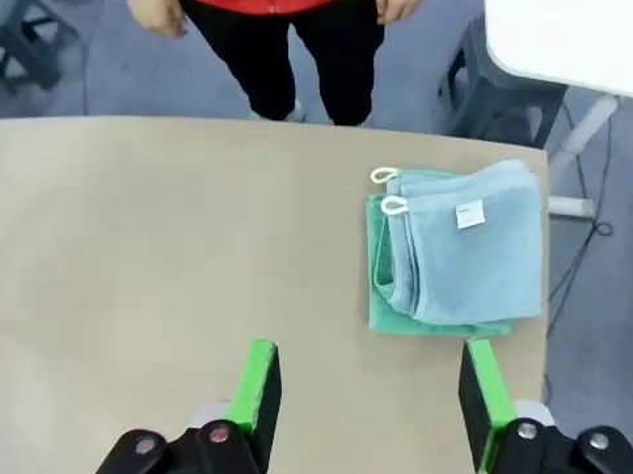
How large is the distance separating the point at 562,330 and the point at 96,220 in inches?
53.46

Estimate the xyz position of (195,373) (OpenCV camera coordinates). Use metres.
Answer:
(-0.150, 0.167, 0.555)

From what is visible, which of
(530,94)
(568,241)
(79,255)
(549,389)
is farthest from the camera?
(568,241)

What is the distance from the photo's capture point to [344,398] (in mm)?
528

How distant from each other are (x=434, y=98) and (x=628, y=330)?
1.06 meters

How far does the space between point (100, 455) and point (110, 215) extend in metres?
0.33

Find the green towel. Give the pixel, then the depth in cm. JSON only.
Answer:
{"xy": [380, 273], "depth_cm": 54.6}

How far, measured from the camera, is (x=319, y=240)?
0.58 metres

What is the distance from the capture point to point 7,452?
0.55 meters

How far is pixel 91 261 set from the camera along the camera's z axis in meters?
0.61

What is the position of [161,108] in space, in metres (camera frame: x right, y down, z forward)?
(-0.601, -0.496, 1.722)

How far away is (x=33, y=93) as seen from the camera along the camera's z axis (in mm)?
1843

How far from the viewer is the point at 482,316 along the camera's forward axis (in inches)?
19.63

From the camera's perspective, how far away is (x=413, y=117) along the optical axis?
158.7 cm

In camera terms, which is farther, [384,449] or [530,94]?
[530,94]

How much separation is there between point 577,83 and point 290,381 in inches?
23.16

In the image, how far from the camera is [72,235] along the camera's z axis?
24.50 inches

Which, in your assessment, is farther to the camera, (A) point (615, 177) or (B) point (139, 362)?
(A) point (615, 177)

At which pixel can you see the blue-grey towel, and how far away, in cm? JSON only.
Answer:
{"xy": [476, 242], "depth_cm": 51.9}
